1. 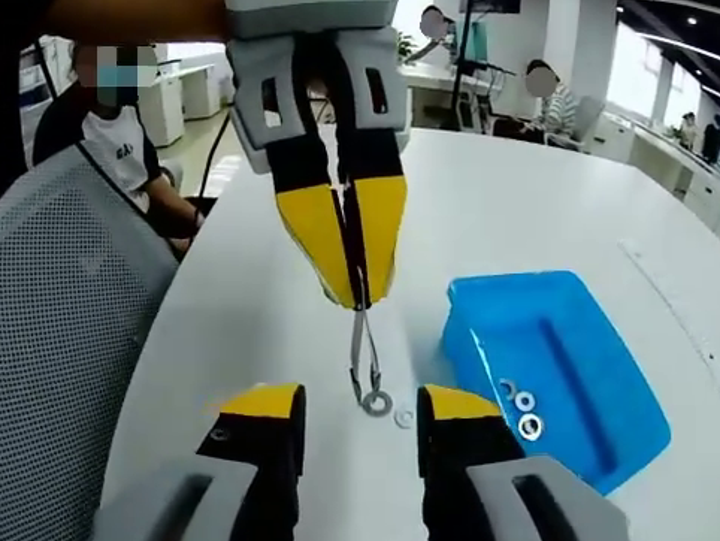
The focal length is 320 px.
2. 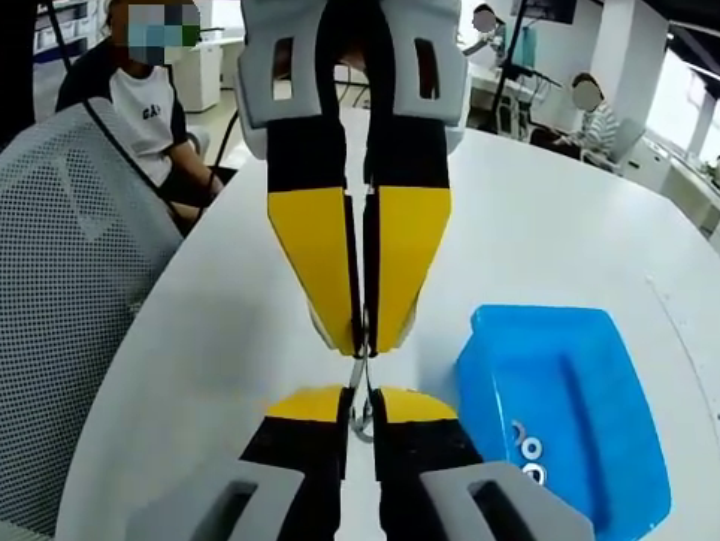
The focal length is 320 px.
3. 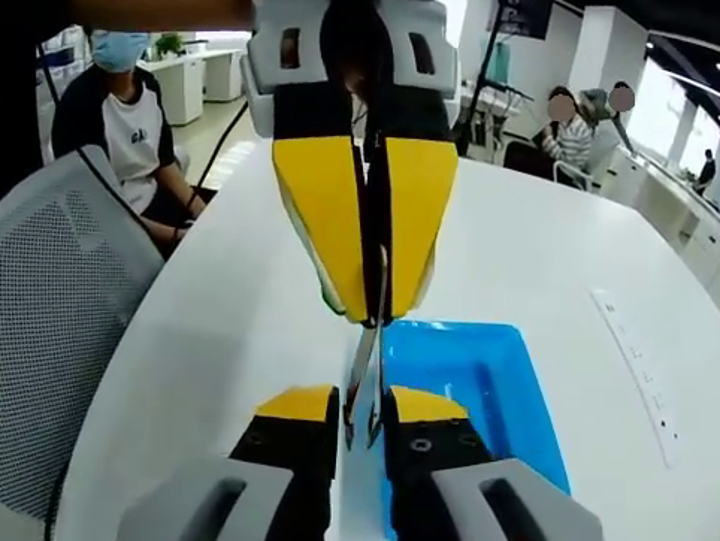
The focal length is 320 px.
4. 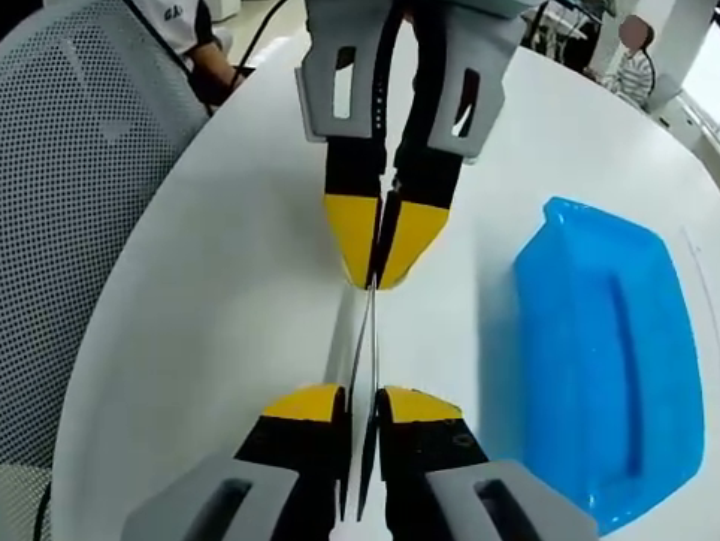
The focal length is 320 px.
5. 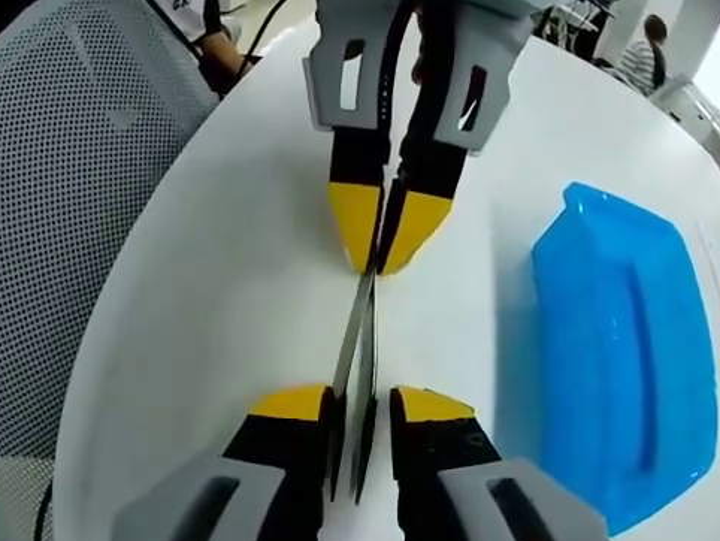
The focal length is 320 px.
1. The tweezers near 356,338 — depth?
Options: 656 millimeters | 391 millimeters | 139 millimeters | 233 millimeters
139 millimeters
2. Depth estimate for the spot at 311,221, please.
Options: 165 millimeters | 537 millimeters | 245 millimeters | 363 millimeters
165 millimeters
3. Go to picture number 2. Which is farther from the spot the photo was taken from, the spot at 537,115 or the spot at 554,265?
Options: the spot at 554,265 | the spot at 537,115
the spot at 537,115
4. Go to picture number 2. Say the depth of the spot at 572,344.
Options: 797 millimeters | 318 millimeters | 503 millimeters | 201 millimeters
201 millimeters
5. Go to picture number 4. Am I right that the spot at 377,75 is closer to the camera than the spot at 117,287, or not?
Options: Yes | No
Yes
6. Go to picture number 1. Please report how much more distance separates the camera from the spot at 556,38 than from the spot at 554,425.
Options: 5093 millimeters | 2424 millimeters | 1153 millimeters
2424 millimeters
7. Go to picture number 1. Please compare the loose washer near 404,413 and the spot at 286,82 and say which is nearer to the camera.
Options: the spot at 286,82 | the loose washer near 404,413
the spot at 286,82
